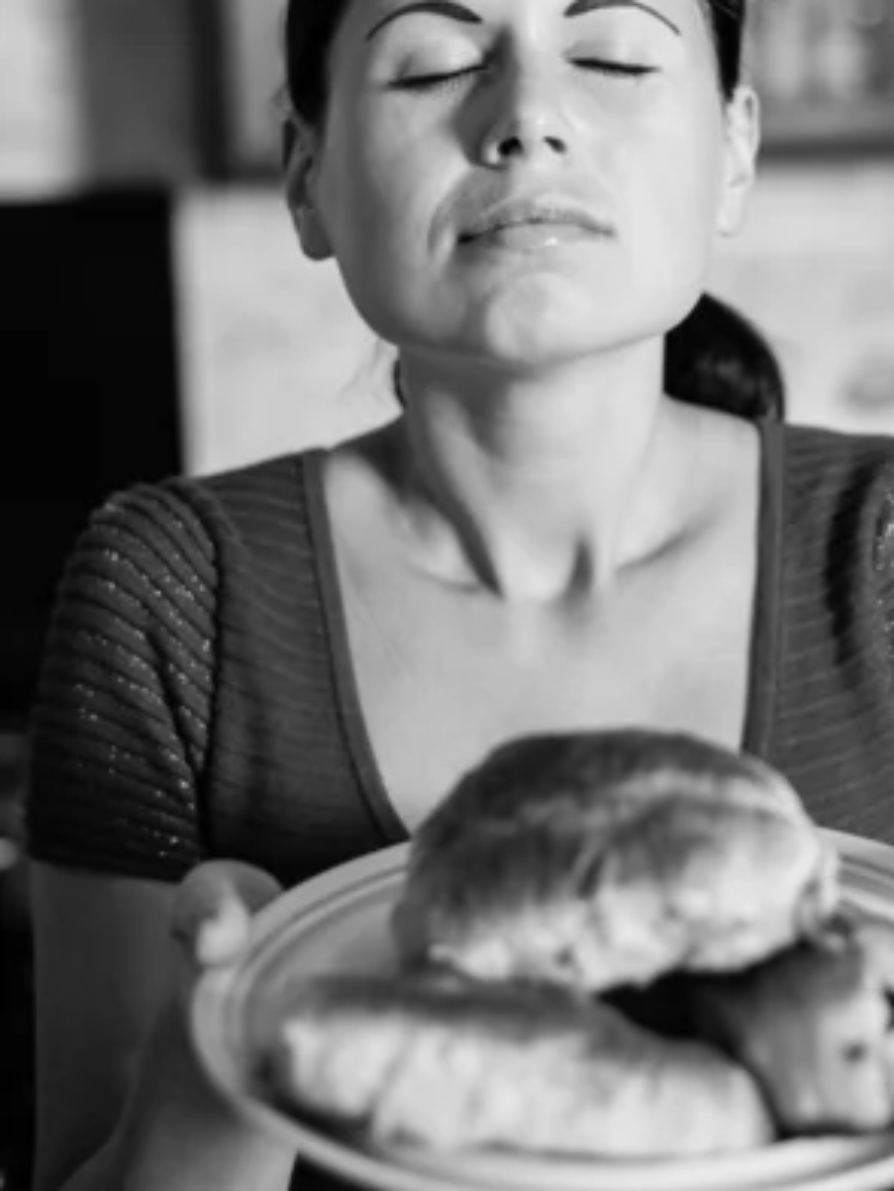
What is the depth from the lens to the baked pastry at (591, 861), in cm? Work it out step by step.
Edges: (407, 869), (838, 866)
Real size across the view ≈ 13.8 cm
Apparent size = √((838 − 407)² + (869 − 866)²) = 431 px
Focal length ≈ 1890 px
Distance from the camera = focal length × real size / apparent size = 1890 × 13.8 / 431 = 60.5 cm
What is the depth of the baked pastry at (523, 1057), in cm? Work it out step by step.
Edges: (272, 1060), (752, 1079)
Real size across the view ≈ 14.1 cm
Apparent size = √((752 − 272)² + (1079 − 1060)²) = 480 px
Distance from the camera = focal length × real size / apparent size = 1890 × 14.1 / 480 = 55.5 cm
